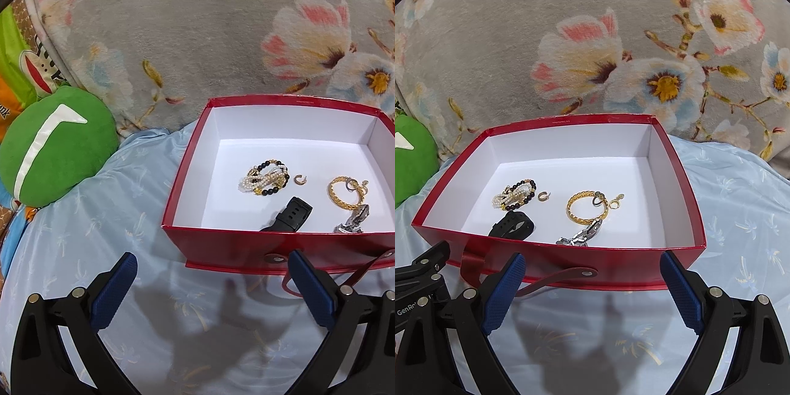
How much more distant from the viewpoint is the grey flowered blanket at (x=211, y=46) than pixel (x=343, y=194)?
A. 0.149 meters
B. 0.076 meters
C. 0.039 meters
C
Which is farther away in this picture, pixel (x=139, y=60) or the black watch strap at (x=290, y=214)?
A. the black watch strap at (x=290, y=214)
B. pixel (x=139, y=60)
B
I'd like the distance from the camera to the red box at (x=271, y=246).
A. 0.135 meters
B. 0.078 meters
A
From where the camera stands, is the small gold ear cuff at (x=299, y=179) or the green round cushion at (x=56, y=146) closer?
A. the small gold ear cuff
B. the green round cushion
A
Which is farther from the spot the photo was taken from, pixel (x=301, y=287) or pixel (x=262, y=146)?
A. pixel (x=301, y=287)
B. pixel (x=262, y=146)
B
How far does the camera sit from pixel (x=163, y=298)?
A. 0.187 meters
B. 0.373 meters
A
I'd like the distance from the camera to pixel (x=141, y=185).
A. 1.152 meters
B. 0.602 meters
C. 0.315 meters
C
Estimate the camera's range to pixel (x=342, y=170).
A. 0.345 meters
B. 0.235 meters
B
